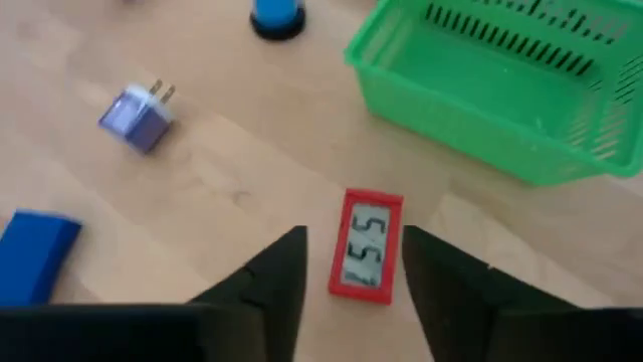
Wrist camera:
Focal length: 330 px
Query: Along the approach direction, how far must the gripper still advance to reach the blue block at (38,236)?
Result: 0.078 m.
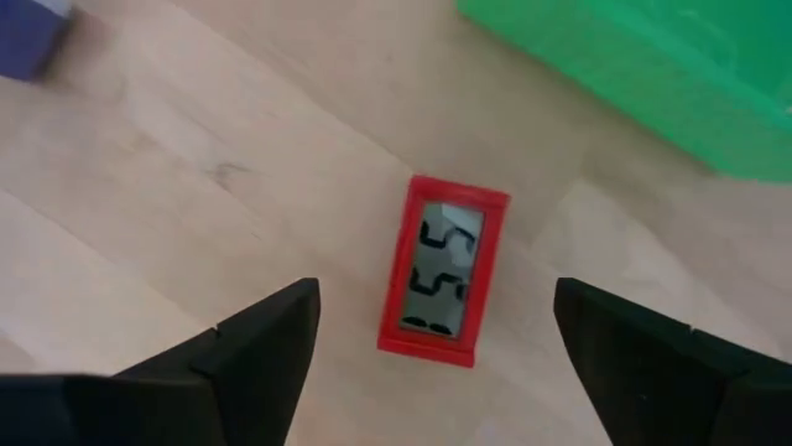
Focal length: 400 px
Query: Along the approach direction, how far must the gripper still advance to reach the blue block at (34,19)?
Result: 0.052 m.
